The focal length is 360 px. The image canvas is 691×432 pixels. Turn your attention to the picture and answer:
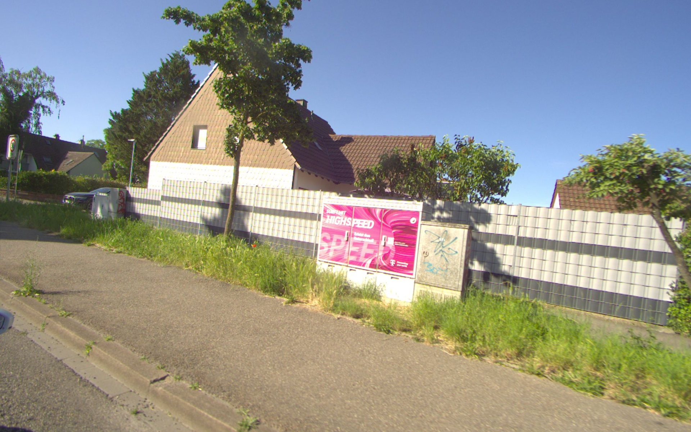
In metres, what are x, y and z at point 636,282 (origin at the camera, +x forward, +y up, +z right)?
(6.32, -0.97, 5.15)

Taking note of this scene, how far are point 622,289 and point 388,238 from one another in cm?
433

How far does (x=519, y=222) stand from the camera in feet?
23.8

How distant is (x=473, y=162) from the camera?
794 cm

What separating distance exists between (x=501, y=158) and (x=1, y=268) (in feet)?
30.8

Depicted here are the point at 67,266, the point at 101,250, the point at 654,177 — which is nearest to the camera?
the point at 654,177

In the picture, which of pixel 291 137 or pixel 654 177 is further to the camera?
pixel 291 137

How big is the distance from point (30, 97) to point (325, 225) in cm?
5190

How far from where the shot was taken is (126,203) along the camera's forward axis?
49.4ft

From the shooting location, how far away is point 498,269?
745 cm

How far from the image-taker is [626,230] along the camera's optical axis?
252 inches

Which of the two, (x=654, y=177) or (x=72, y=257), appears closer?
(x=654, y=177)

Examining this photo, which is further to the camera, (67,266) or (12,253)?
(12,253)

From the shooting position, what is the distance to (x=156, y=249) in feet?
25.3

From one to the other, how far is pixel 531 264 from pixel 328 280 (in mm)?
4330

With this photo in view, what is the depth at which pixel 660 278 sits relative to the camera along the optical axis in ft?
20.1

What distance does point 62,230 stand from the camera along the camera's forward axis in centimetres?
951

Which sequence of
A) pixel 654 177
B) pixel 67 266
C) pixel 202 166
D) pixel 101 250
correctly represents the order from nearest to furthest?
pixel 654 177
pixel 67 266
pixel 101 250
pixel 202 166

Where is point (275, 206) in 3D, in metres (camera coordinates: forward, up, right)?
(10.73, 0.56, -2.16)

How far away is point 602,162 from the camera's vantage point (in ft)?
12.4

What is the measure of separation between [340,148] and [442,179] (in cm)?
1139

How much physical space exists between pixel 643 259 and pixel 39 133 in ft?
184

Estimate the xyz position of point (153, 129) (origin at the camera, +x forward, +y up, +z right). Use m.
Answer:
(37.55, 9.74, -20.42)
